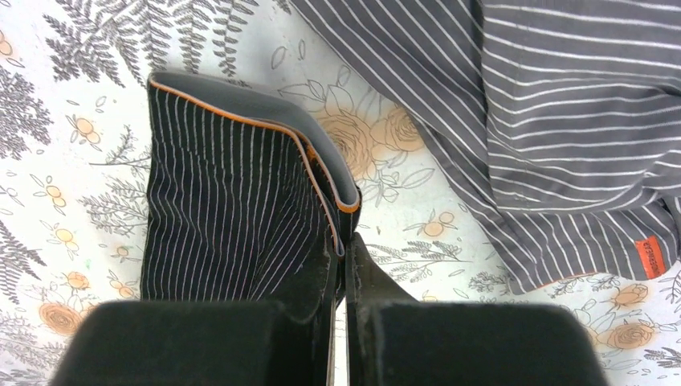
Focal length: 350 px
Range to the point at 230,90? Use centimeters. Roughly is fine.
18 cm.
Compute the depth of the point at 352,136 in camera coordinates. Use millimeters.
194 mm.
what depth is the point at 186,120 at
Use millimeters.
191 mm.
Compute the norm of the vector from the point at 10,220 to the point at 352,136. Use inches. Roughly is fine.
10 in.
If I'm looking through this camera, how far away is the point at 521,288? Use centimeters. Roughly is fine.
22 cm.
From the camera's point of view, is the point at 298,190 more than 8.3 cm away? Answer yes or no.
Yes.
